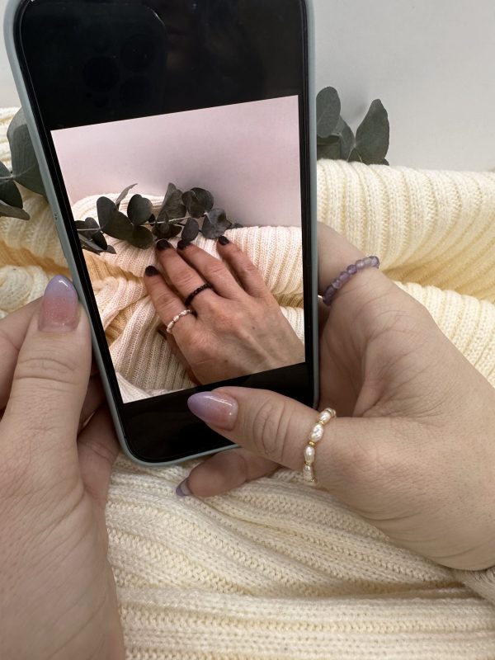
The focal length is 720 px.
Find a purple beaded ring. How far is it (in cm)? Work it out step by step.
Location: (348, 276)
Edges: (322, 297), (377, 256)
Apparent size = √((377 - 322)² + (297 - 256)²) = 69 px
Actual size ≈ 2.0 cm
Depth = focal length · actual size / apparent size = 720 · 2.0 / 69 = 20.9 cm
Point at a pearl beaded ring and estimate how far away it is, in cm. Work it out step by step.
Location: (313, 442)
Edges: (304, 478), (327, 407)
Apparent size = √((327 - 304)² + (478 - 407)²) = 75 px
Actual size ≈ 1.9 cm
Depth = focal length · actual size / apparent size = 720 · 1.9 / 75 = 18.2 cm
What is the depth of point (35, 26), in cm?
16.5
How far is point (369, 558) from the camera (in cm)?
20.4
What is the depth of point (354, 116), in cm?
26.4
